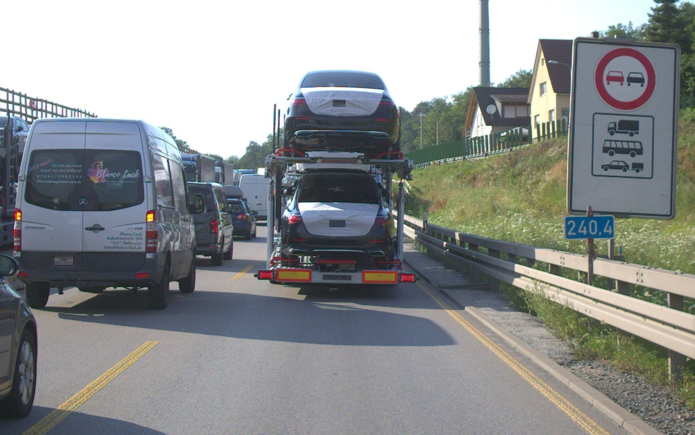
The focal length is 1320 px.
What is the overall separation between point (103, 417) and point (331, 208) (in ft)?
37.9

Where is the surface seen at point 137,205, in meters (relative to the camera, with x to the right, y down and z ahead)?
(-2.76, -0.16, 17.35)

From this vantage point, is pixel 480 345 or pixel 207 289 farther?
pixel 207 289

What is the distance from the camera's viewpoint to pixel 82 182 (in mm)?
17115

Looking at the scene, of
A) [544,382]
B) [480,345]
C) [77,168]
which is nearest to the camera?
[544,382]

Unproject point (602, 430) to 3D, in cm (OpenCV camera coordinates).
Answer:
(173, 143, 893)

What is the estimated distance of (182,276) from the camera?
19175mm

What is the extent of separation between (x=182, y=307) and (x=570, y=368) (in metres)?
8.50

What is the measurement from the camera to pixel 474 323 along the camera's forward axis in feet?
55.7

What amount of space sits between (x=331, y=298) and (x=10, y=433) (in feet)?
42.8

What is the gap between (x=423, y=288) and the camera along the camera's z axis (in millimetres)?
24305

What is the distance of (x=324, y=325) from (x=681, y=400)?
6945mm

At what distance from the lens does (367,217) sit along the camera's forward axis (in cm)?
2055

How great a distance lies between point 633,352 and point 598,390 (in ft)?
5.90

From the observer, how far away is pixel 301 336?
49.6 ft

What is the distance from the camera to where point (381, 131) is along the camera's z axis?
2054 cm

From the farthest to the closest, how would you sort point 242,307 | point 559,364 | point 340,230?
point 340,230, point 242,307, point 559,364

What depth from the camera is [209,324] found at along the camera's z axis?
1652cm

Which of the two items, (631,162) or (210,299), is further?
(210,299)

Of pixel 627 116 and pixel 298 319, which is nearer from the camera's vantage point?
pixel 627 116

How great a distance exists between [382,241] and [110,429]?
38.8ft

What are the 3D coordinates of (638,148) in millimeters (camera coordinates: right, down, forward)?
(3320, -778, 15055)

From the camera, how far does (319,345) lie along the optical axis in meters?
14.3
